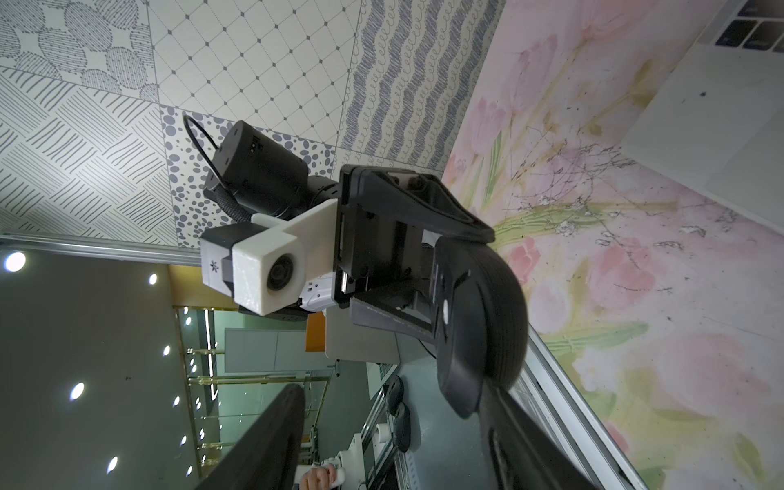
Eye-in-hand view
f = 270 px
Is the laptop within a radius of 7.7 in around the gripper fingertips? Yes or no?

no

